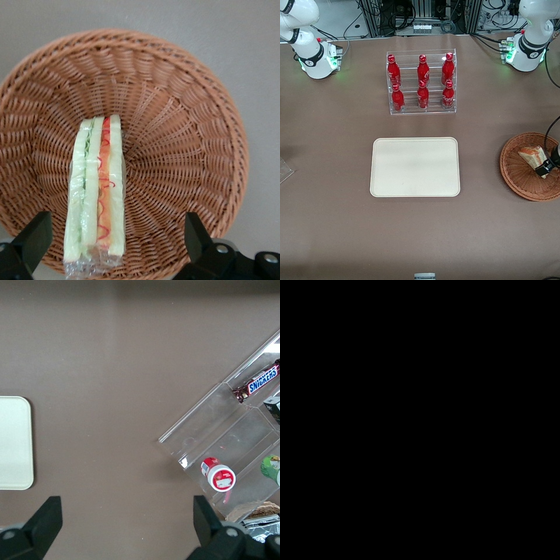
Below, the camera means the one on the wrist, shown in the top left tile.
(1) Quick one: is the sandwich near x=97, y=193 leftward of the tool tip? Answer in JSON.
Solution: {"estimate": true}
(2) Estimate the camera's range to the sandwich near x=97, y=193. I need it in inches. Answer in JSON.
Solution: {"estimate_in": 7.9}
(3) Estimate the sideways and vertical offset of the round reddish-brown wicker basket near x=182, y=146 from the gripper's line of sight. I need it in inches. Answer in JSON. Use signs: + is right and down.
Solution: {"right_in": 2.7, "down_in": -1.1}
